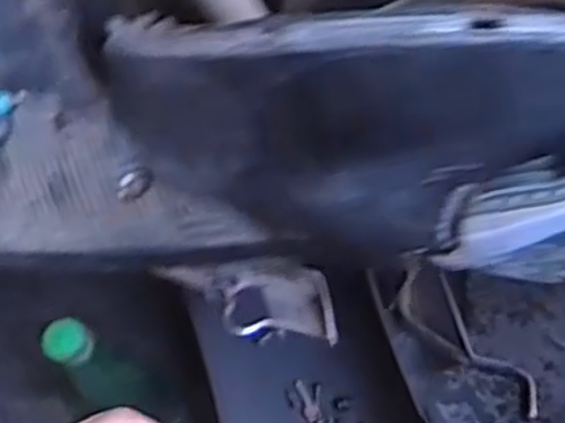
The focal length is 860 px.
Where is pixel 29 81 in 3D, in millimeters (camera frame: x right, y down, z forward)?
(-173, -88, 632)

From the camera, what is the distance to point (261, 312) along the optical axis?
58.3cm

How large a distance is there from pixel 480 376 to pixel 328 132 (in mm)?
436

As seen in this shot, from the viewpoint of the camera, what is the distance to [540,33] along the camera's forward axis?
340 mm

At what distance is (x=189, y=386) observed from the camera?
2.617 feet

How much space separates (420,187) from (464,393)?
40.6 cm

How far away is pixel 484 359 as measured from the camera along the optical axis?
0.79 metres

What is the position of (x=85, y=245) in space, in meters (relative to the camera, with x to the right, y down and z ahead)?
(-0.123, 0.023, 0.566)

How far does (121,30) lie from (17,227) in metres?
0.16

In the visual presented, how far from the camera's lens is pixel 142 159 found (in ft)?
1.90

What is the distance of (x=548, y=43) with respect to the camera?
34.0 centimetres

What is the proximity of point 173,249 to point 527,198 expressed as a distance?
0.751 ft

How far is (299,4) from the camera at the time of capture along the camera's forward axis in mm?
491

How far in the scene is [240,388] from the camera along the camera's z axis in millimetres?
803

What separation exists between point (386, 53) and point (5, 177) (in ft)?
1.07

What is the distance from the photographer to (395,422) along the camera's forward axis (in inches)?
30.05

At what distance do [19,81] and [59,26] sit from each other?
0.06 m

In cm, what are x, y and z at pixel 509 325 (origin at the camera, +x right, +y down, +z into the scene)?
(22.4, 11.2, 81.9)
